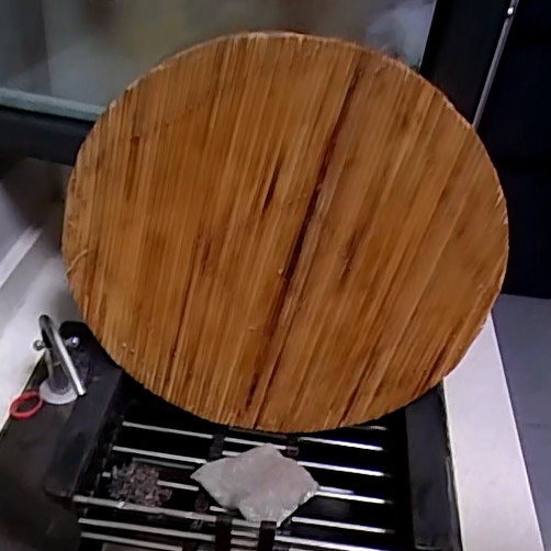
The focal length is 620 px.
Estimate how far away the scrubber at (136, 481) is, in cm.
65.1
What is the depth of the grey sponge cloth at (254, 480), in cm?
67.0
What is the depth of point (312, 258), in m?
0.583
